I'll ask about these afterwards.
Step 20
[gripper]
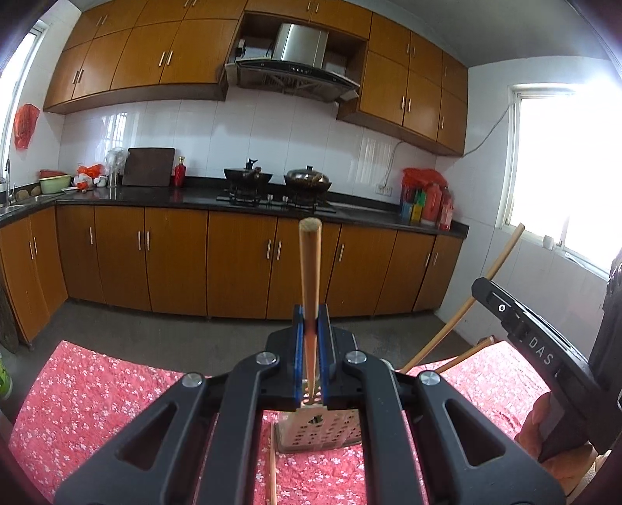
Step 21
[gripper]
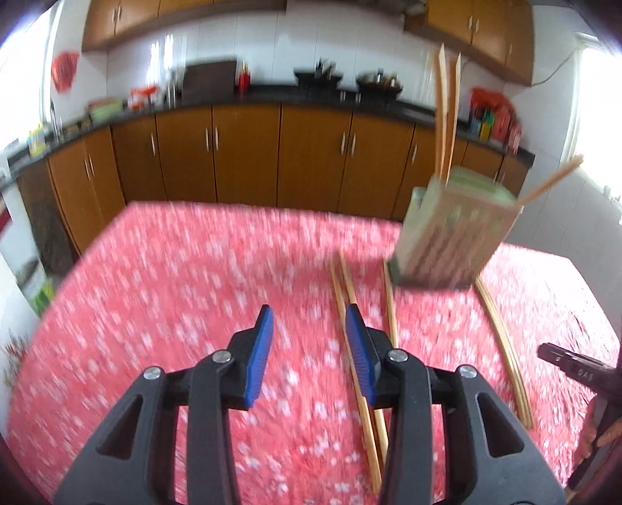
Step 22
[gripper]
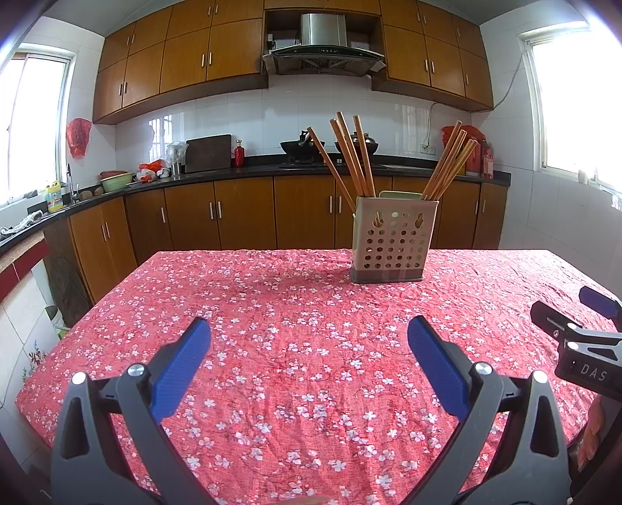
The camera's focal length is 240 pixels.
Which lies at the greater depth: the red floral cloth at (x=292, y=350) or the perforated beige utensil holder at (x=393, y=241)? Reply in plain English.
Comparing the perforated beige utensil holder at (x=393, y=241) and the red floral cloth at (x=292, y=350), the more distant object is the perforated beige utensil holder.
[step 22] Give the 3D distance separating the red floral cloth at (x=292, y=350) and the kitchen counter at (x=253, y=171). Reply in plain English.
Taking depth into account, the red floral cloth at (x=292, y=350) and the kitchen counter at (x=253, y=171) are 1.35 m apart.
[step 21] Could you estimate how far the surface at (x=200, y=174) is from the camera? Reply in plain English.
The surface at (x=200, y=174) is at a depth of 1.27 m.
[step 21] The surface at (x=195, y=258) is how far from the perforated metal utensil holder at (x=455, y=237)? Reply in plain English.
The distance separating the perforated metal utensil holder at (x=455, y=237) and the surface at (x=195, y=258) is roughly 0.31 m.
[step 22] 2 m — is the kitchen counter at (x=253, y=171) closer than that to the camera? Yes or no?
Yes.
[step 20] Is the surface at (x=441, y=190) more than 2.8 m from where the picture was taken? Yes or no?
No.
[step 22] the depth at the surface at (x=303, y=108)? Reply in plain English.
From where the picture was taken, the surface at (x=303, y=108) is about 1.71 m away.
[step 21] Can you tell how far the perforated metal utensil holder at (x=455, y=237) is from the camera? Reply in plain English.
The perforated metal utensil holder at (x=455, y=237) appears at a camera distance of 0.22 m.
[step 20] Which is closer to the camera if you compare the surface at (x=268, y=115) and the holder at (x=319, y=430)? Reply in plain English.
Of the holder at (x=319, y=430) and the surface at (x=268, y=115), the one nearer the lens is the holder at (x=319, y=430).
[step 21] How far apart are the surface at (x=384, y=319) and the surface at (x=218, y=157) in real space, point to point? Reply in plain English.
Measured in 3D, the distance from the surface at (x=384, y=319) to the surface at (x=218, y=157) is 1.30 m.
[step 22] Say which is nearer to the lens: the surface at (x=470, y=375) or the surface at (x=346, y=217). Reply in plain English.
For the surface at (x=470, y=375) versus the surface at (x=346, y=217), closer to the camera is the surface at (x=470, y=375).
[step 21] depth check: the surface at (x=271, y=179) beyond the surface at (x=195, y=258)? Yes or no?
Yes.
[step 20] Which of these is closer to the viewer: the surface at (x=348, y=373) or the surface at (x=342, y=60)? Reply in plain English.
Out of the surface at (x=348, y=373) and the surface at (x=342, y=60), closest to the camera is the surface at (x=348, y=373).
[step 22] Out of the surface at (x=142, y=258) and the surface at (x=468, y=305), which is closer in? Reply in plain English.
Of the surface at (x=468, y=305) and the surface at (x=142, y=258), the one nearer the lens is the surface at (x=468, y=305).
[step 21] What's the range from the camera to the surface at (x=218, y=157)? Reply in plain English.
The surface at (x=218, y=157) appears at a camera distance of 1.22 m.
